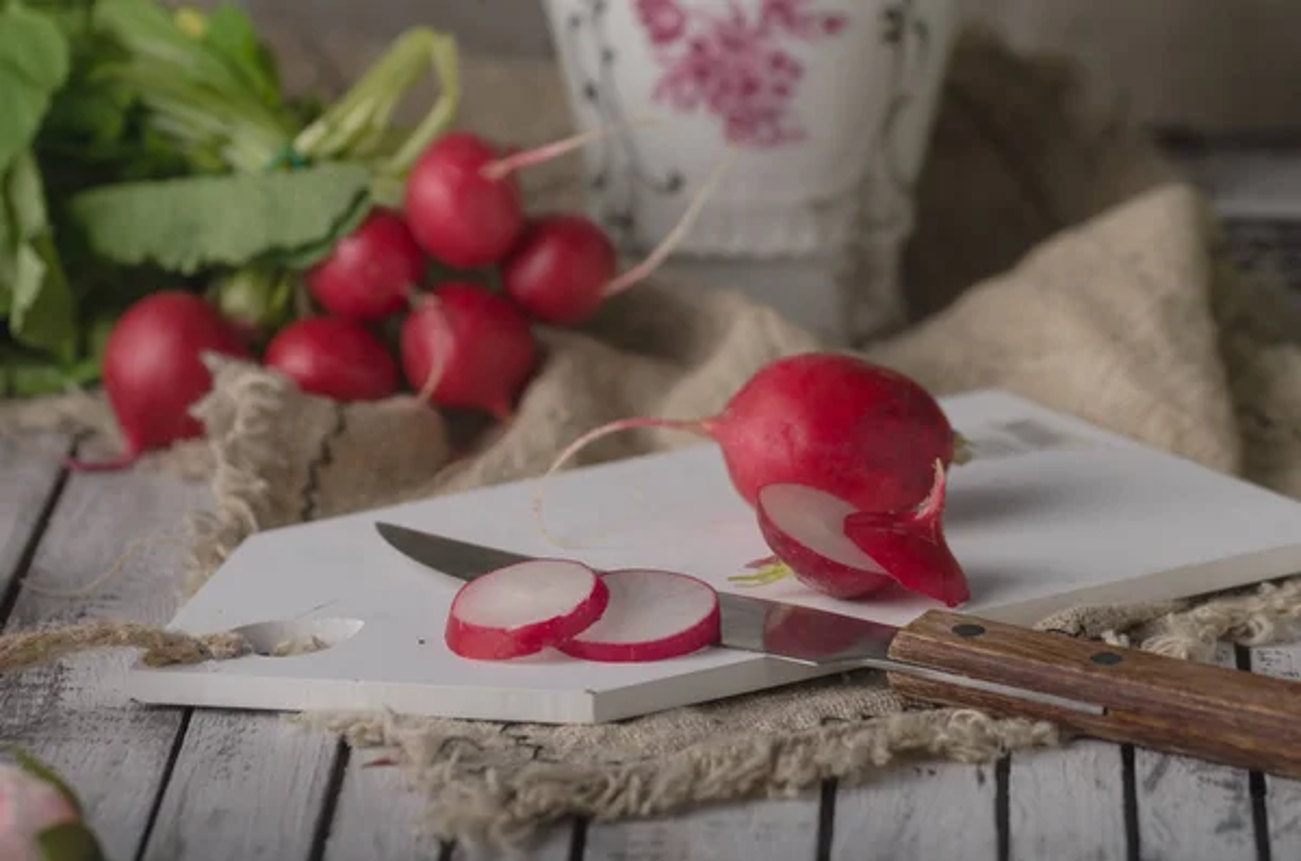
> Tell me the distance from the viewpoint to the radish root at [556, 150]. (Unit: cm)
67.1 centimetres
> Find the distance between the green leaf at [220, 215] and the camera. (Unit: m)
0.687 metres
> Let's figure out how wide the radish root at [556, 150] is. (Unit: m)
0.003 metres
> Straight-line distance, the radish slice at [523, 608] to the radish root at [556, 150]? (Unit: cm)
16.8 centimetres
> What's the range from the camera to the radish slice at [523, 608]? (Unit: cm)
52.9 centimetres
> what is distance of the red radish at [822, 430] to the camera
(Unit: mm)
573 millimetres
